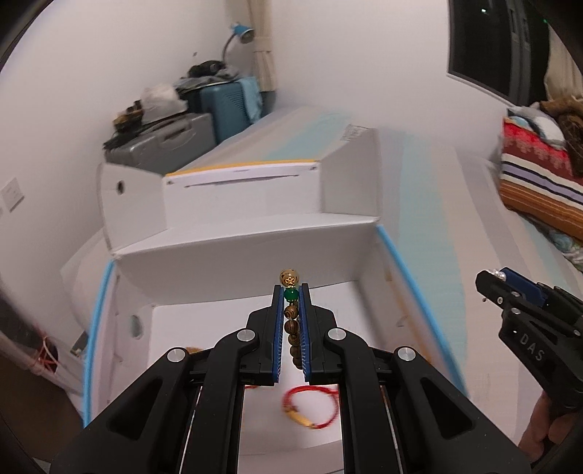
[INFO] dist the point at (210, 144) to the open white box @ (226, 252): 82.5cm
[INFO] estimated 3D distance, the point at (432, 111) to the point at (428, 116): 3.5cm
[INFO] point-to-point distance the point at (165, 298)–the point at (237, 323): 11.4cm
